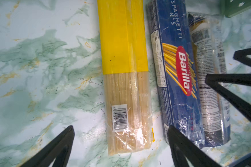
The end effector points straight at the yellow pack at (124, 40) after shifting 1 cm to the right and 7 cm up.
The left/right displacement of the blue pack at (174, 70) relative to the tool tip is 10 cm to the right.
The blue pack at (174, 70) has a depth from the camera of 17 cm.
